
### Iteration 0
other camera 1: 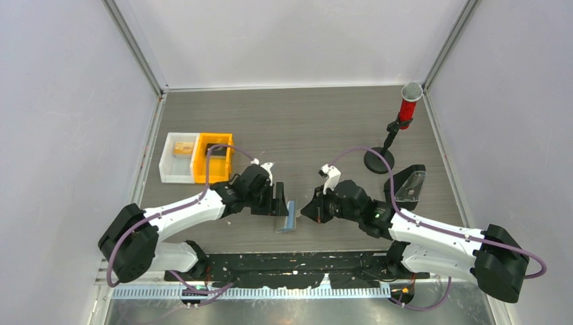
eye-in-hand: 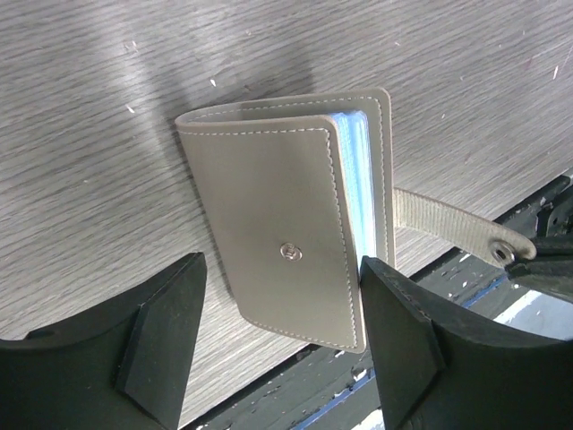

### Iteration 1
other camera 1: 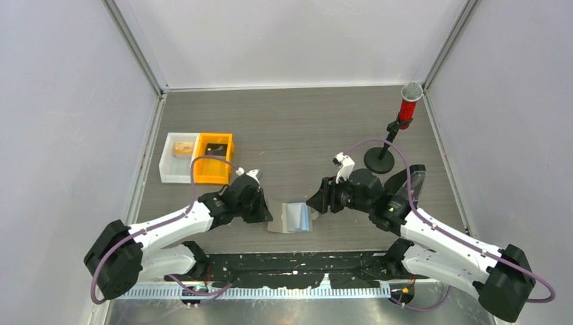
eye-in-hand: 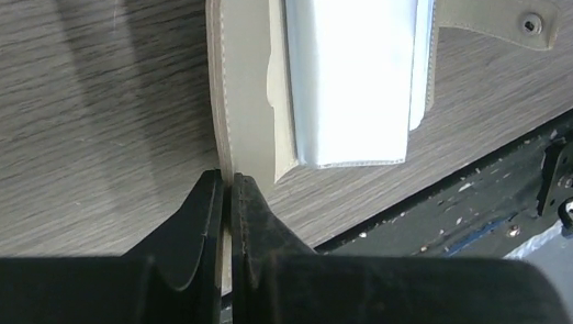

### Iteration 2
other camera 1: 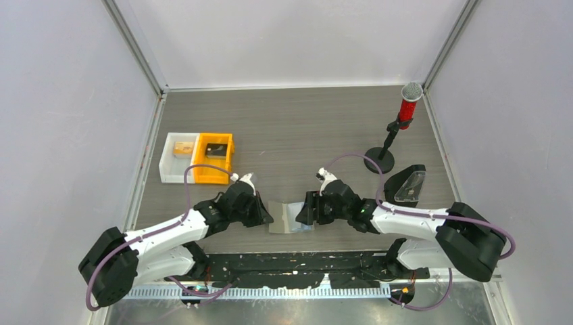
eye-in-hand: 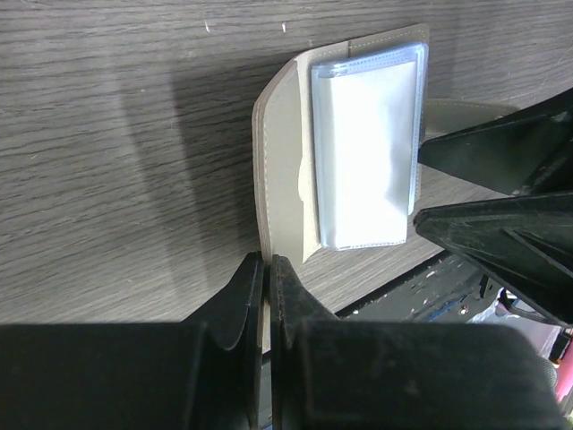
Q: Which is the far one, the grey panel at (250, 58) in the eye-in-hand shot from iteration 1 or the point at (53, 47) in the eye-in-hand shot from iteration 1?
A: grey panel at (250, 58) in the eye-in-hand shot from iteration 1
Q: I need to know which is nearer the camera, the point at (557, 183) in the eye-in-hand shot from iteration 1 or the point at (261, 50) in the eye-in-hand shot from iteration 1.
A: point at (261, 50) in the eye-in-hand shot from iteration 1
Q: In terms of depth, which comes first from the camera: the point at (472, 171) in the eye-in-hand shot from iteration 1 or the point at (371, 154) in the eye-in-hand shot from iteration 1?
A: point at (371, 154) in the eye-in-hand shot from iteration 1
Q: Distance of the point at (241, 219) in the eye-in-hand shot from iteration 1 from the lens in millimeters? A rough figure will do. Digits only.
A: 103
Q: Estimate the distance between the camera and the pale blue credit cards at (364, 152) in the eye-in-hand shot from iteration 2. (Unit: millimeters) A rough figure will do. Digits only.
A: 185
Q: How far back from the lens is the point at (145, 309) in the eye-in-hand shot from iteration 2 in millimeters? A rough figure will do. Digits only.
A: 165
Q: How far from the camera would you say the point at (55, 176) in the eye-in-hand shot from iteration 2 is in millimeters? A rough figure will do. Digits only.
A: 125
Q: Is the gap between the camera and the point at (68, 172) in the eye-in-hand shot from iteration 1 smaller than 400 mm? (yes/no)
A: Yes
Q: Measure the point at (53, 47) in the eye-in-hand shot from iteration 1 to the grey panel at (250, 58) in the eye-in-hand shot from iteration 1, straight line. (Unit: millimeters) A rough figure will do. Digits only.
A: 64
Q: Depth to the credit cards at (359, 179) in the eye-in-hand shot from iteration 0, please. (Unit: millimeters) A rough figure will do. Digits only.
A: 137
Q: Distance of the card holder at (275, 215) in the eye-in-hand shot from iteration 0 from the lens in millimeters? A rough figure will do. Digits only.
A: 149
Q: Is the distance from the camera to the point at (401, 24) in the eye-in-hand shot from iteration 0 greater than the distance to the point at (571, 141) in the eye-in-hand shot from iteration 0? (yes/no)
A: No
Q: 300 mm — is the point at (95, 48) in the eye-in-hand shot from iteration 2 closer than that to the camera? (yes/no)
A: Yes
